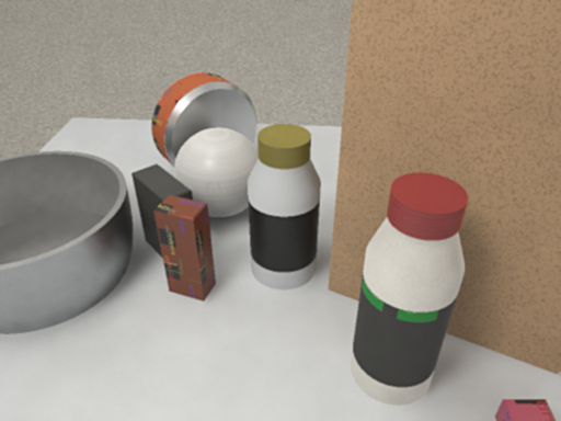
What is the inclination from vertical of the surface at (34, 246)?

90°

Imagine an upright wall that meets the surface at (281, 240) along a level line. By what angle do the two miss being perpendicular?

90°

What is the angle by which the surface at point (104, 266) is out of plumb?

6°

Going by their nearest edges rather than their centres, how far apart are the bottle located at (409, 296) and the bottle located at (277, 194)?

2 inches

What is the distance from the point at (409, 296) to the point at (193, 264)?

5 inches

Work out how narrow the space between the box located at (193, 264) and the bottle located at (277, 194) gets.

1 inch

